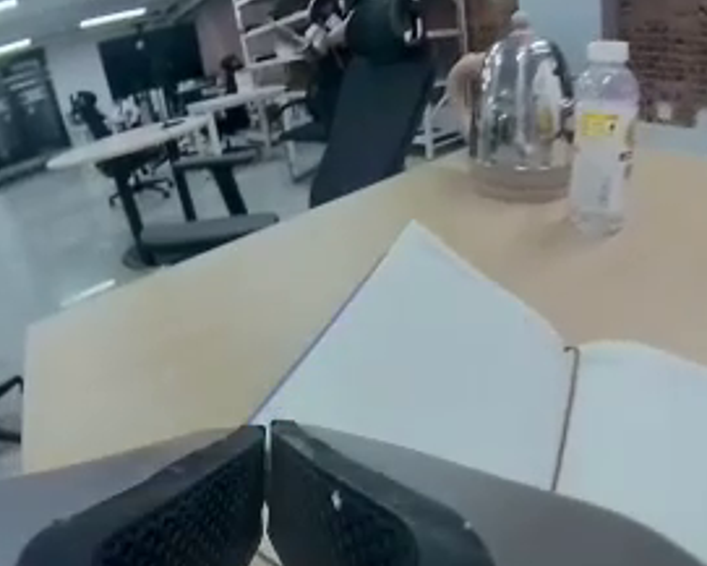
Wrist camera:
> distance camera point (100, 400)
27.3 cm.
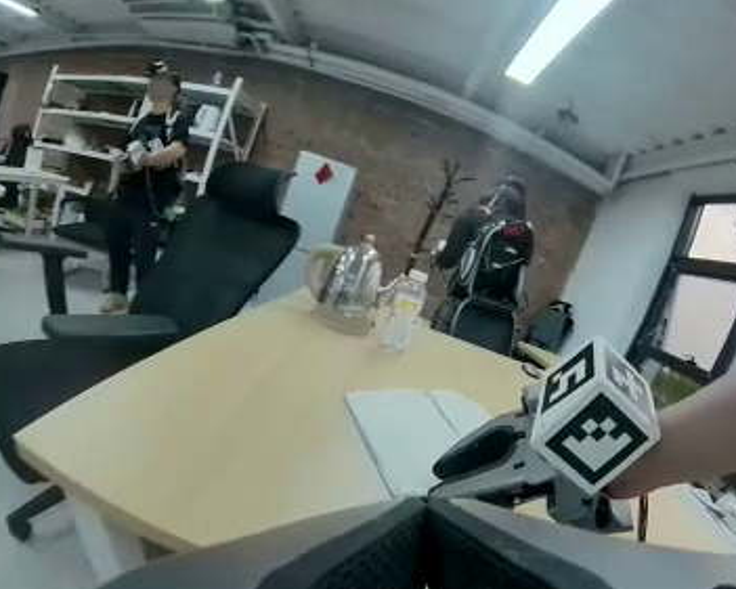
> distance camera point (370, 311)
79.0 cm.
